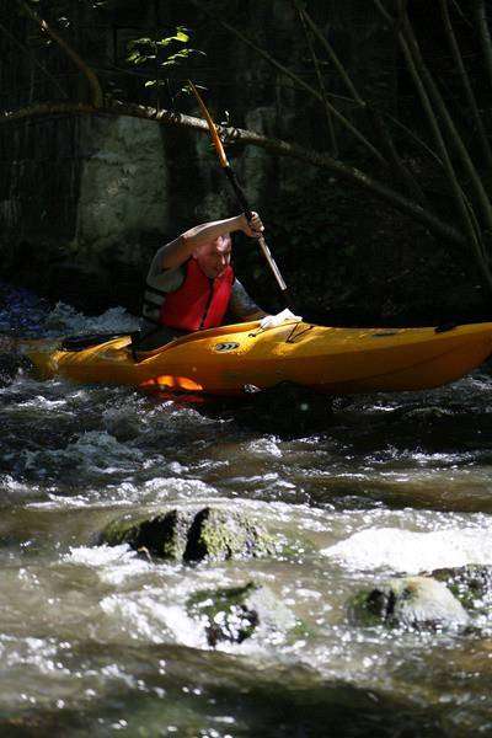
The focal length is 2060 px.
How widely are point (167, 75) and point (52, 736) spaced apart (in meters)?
12.7

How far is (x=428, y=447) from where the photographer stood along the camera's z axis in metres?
9.44

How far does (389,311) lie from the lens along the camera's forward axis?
14914 mm

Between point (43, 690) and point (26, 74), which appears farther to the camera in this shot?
point (26, 74)

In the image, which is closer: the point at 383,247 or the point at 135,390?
the point at 135,390

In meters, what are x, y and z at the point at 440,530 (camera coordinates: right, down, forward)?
(0.64, 0.53, 6.79)

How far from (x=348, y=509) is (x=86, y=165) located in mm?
10122

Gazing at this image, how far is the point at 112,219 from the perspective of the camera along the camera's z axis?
56.5ft

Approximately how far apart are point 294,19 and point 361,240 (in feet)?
6.30

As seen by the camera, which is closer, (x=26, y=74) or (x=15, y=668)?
(x=15, y=668)

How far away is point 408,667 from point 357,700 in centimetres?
34

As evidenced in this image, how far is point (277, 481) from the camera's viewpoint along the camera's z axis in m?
8.38

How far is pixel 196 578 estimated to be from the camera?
5945mm

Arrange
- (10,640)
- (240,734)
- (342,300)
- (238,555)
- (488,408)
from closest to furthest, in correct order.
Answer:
(240,734) < (10,640) < (238,555) < (488,408) < (342,300)

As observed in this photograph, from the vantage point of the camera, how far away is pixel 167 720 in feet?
14.5

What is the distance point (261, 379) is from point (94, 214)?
647 centimetres

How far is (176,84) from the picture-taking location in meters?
16.5

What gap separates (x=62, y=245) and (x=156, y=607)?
12.3 meters

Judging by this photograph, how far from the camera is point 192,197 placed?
16.8 metres

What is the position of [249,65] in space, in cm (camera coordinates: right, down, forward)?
(2, -242, 1647)

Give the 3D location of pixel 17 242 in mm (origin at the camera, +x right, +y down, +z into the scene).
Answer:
(-2108, -1165, 19062)

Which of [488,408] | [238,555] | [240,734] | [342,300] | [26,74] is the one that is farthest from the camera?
[26,74]

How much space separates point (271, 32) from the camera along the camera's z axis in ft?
53.7
